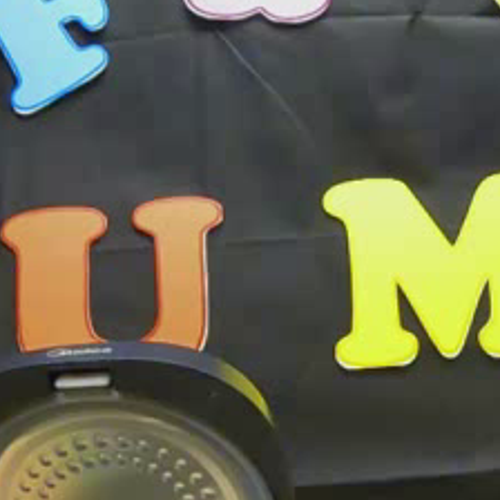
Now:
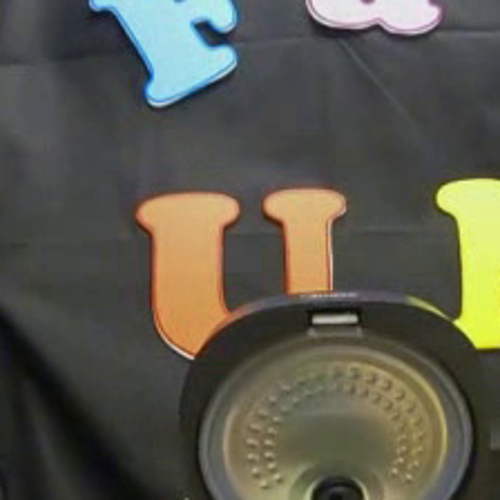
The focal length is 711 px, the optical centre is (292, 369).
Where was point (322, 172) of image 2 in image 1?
[198, 179]
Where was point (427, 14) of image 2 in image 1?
[314, 0]
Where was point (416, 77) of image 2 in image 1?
[302, 69]
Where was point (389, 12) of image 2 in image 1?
[272, 0]
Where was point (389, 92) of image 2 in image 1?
[272, 88]
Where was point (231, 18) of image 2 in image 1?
[102, 16]
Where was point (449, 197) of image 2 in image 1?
[338, 200]
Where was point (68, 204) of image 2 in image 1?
out of view
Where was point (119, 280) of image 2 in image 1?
out of view
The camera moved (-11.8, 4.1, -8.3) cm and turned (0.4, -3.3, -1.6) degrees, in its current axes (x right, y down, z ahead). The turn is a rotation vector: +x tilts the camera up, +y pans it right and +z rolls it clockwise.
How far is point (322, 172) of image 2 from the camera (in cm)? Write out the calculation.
Same point in image 1: (198, 179)
Lens distortion: too large to triangulate
Depth ≈ 106.5 cm
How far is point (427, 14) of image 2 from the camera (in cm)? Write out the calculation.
Same point in image 1: (314, 0)
Lens distortion: too large to triangulate
Depth ≈ 103.1 cm
